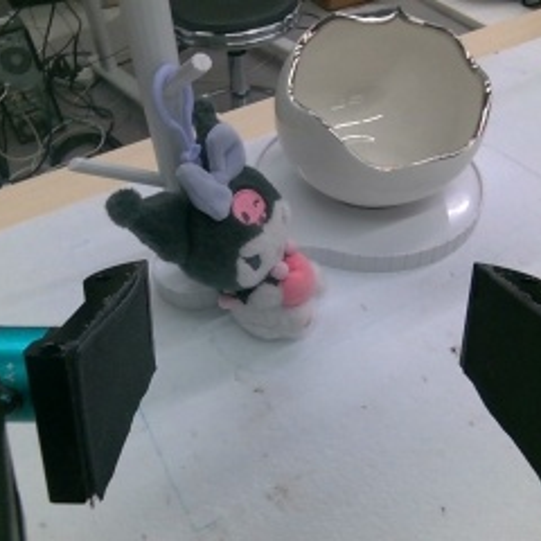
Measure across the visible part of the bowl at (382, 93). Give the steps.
Physical span ≈ 12.9 cm
Edge pixels: (282, 68), (477, 150)
Span in the image = √((477 − 282)² + (150 − 68)²) = 212 px
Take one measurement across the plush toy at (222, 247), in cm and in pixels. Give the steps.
Physical span ≈ 6.0 cm
Edge pixels: (194, 279), (276, 189)
Span in the image = √((276 − 194)² + (279 − 189)²) = 122 px
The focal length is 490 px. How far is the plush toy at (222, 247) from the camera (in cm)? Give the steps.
Distance = focal length × physical span ÷ span in the image = 490 × 6.0 ÷ 122 = 24.1 cm
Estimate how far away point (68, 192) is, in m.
0.41
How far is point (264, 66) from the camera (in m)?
1.75
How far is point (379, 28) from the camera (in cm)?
31.1
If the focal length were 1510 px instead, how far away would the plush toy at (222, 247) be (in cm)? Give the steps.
Distance = focal length × physical span ÷ span in the image = 1510 × 6.0 ÷ 122 = 74.3 cm
